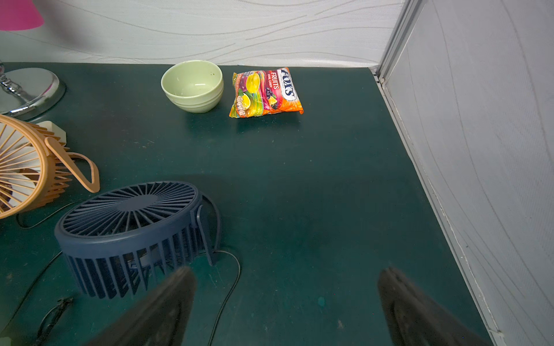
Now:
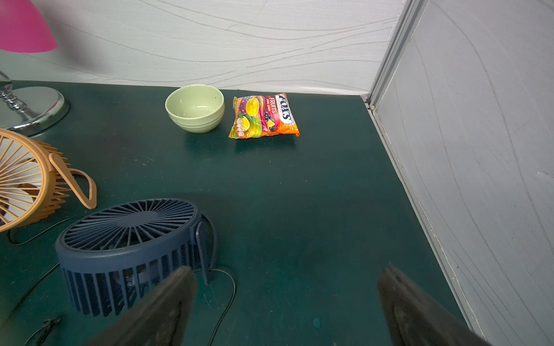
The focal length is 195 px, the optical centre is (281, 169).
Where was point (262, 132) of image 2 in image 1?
[264, 110]
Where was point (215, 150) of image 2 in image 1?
[215, 130]
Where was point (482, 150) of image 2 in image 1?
[503, 123]
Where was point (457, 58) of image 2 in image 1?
[482, 19]
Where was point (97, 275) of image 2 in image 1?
[98, 260]
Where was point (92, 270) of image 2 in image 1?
[92, 255]
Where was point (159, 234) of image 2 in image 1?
[159, 218]
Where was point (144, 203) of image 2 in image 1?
[145, 187]
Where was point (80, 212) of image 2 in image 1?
[84, 196]
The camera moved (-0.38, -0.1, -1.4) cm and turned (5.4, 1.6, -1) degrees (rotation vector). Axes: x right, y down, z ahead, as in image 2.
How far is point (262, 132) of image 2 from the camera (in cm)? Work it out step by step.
Match in image 1: (264, 110)
Lens distortion: small
Without the rotation = (264, 110) rotated by (-5.4, -1.6, 1) degrees = (260, 129)
Parallax in y = 129 - 132 = -3 px, too small to triangulate
Depth by eye ~ 43.8 cm
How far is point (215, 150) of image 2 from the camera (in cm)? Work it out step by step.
Match in image 1: (215, 130)
Lens distortion: small
Without the rotation = (215, 130) rotated by (-5.4, -1.6, 1) degrees = (210, 147)
Parallax in x = 210 - 215 = -5 px, too small to triangulate
Depth by eye ~ 43.0 cm
